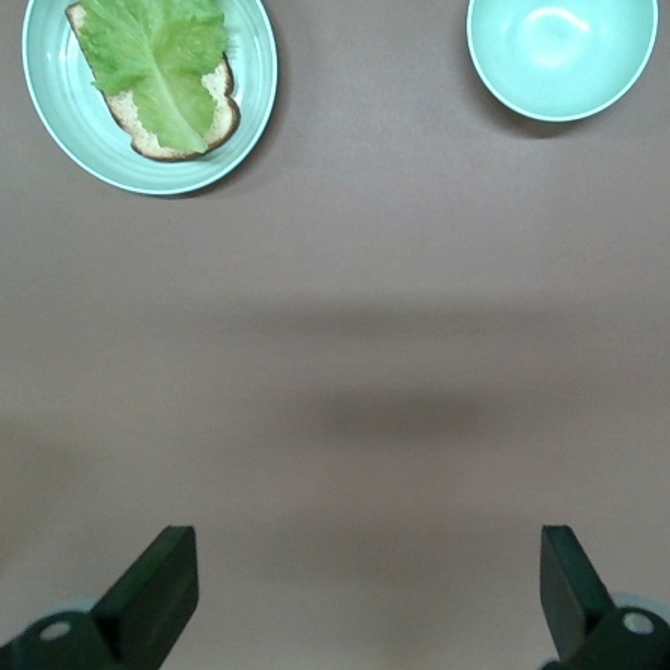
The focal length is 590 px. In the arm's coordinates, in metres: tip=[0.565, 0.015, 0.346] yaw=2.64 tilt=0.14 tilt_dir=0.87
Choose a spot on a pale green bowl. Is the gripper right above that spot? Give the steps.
Pale green bowl: pixel (560, 26)
Where the gripper would land: (405, 298)
Error right in the picture ≈ 0.125 m
Error up in the picture ≈ 0.215 m
Picture right, in the arm's axes = (cos(yaw), sin(yaw)) = (cos(2.64), sin(2.64)) = (-0.877, 0.481)
Picture up, in the arm's axes = (-sin(yaw), cos(yaw)) = (-0.481, -0.877)
Move = error right * picture right + error up * picture up = 0.125 * (-0.877, 0.481) + 0.215 * (-0.481, -0.877) = (-0.213, -0.128) m
Target = tip + move = (0.565, 0.015) + (-0.213, -0.128) = (0.352, -0.113) m
Length of the move = sqrt((-0.213)^2 + (-0.128)^2) = 0.249 m
Lined up (within 0.02 m)? 0.249 >= 0.02, so no
